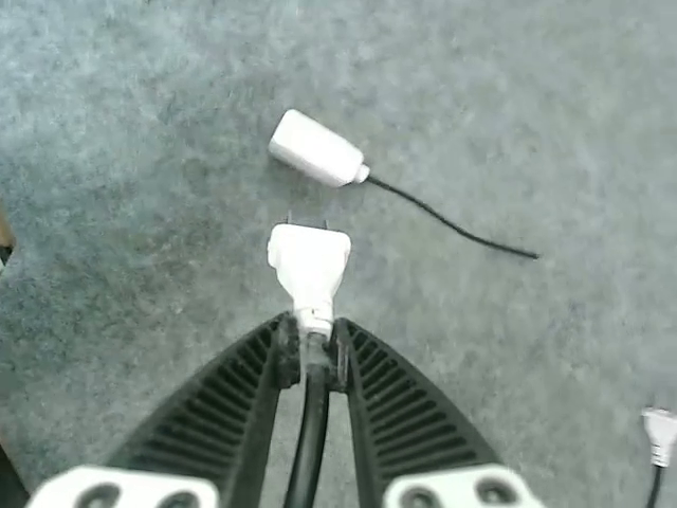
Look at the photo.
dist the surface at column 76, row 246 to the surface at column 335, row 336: 195 mm
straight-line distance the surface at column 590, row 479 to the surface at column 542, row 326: 118 mm
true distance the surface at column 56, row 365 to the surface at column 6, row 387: 27 mm
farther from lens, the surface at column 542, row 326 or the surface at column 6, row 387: The surface at column 542, row 326
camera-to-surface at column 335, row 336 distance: 129 mm
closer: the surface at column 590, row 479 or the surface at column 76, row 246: The surface at column 76, row 246
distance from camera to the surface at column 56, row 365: 261 mm
